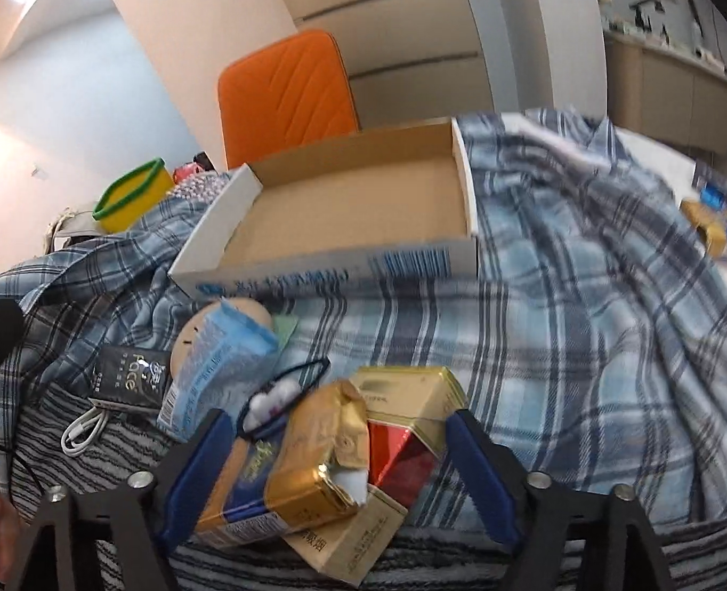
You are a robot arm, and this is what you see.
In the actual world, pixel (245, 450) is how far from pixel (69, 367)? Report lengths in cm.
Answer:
25.9 centimeters
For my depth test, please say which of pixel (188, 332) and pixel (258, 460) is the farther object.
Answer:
Pixel (188, 332)
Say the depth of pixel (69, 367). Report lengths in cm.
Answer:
22.0 centimeters
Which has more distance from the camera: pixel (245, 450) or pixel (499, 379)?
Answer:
Pixel (499, 379)
